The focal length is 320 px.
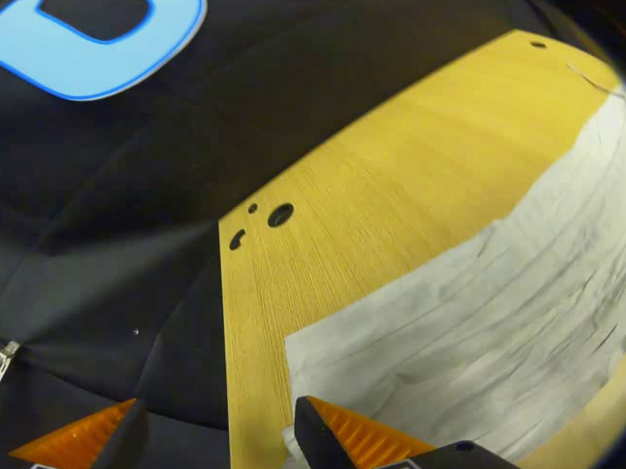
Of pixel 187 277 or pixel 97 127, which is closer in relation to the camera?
pixel 97 127

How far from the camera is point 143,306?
55.6cm

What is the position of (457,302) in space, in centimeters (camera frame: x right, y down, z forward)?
(13.2, 6.1, 24.8)

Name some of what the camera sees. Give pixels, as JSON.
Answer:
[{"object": "white trousers", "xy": [509, 317]}]

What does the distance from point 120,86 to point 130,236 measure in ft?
1.138

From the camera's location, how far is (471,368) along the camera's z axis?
0.652 feet

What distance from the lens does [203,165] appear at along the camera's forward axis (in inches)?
20.33

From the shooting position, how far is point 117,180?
435 mm

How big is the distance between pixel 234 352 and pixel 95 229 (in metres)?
0.379

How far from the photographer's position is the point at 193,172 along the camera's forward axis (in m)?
0.517

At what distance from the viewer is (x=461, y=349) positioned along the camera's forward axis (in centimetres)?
21.7

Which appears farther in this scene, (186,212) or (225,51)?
(186,212)

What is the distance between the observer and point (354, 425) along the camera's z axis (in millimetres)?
103

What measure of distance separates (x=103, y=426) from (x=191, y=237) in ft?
1.917

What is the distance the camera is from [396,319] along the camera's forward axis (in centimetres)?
27.0

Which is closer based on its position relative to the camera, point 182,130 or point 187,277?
point 182,130

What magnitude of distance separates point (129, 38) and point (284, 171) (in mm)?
424

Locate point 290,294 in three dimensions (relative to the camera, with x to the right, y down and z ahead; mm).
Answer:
(-27, 86, 382)
